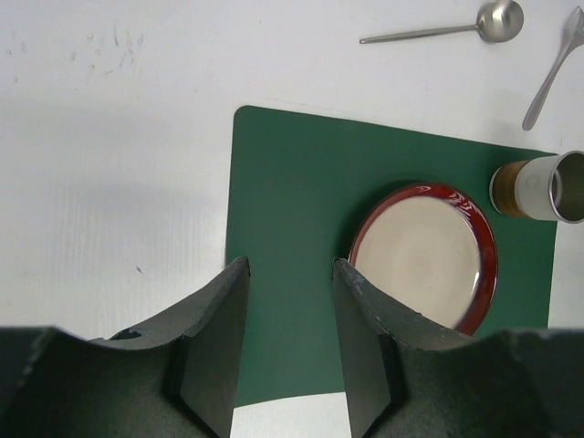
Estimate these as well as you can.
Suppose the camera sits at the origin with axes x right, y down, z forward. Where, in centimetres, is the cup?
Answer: (26.1, -3.7, 37.1)
